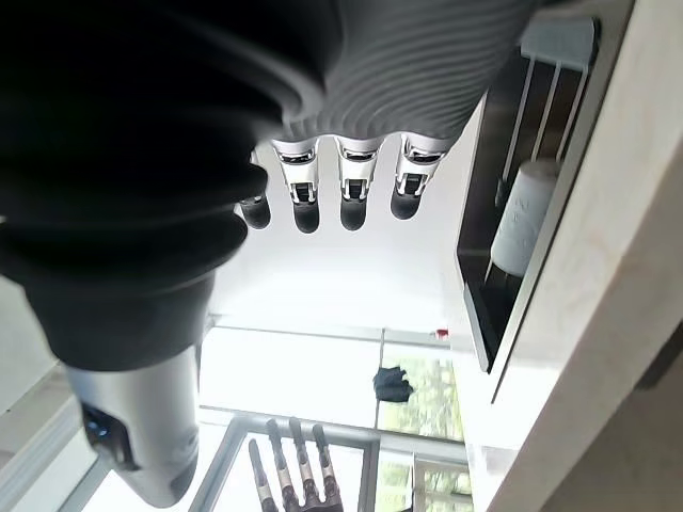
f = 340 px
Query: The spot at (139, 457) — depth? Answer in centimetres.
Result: 7.7
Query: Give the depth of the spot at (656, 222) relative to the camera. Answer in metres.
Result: 0.183
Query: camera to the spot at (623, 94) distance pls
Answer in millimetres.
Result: 193
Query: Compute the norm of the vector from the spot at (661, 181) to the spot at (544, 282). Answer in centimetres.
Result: 13.3
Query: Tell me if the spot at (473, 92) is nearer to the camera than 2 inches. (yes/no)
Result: No
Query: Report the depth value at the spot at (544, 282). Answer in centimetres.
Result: 29.1
